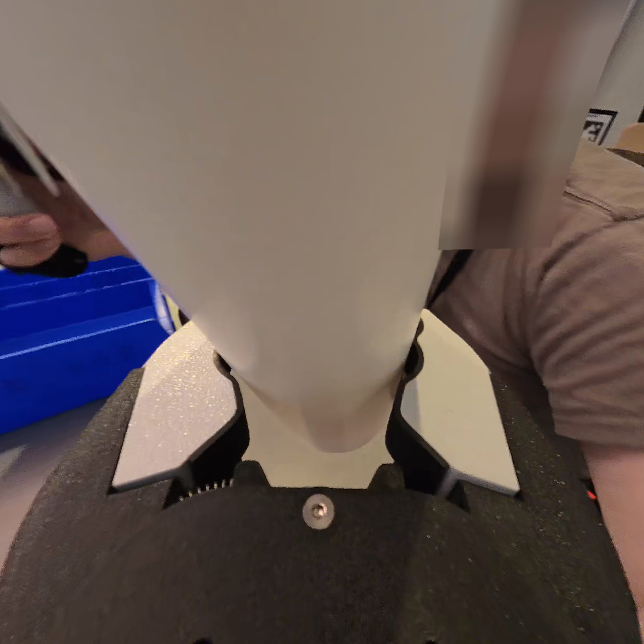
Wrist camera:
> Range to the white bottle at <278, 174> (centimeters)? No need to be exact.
Approx. 4 centimeters
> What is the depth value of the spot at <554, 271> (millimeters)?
Approx. 235 millimeters
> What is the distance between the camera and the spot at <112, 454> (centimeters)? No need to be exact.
Approx. 6 centimeters
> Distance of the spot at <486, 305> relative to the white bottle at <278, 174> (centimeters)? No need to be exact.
Approx. 34 centimeters
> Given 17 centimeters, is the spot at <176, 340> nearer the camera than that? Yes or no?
Yes
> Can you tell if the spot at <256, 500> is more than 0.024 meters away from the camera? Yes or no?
Yes
